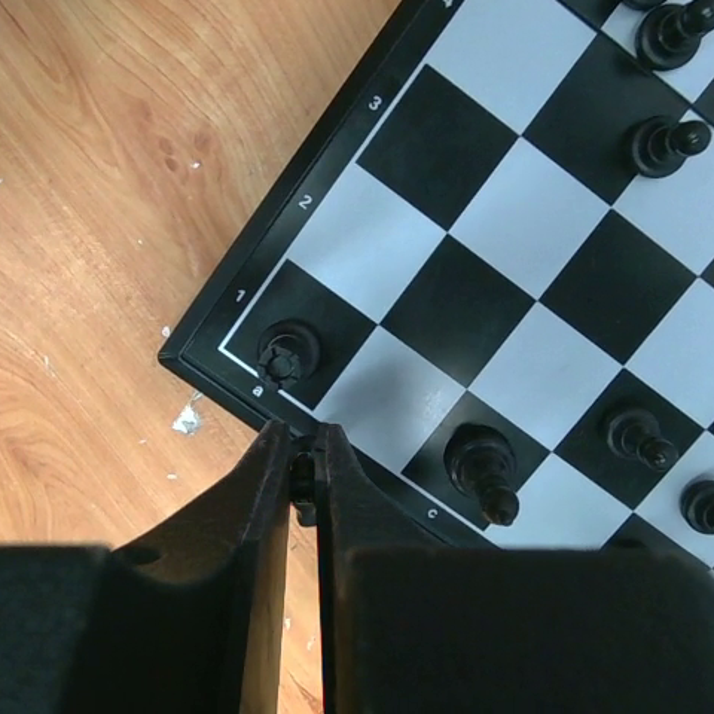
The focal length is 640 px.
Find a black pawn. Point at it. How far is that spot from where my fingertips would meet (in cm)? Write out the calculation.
Where the fingertips would meet: pixel (306, 437), depth ≈ 14.9 cm
Black pawn: pixel (673, 30), depth ≈ 15.5 cm
Ahead = object depth - fingertip depth = 15.5 - 14.9 = 0.6 cm
Right of the fingertips ≈ 8.9 cm
Down from the fingertips ≈ -9.9 cm
Straight-line distance = √(ahead² + right² + down²) = √(0.6² + 8.9² + (-9.9)²) = 13.3 cm
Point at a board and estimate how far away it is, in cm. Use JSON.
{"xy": [528, 286], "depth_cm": 17.8}
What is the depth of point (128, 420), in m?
0.206
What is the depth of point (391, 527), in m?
0.085
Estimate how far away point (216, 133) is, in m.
0.188
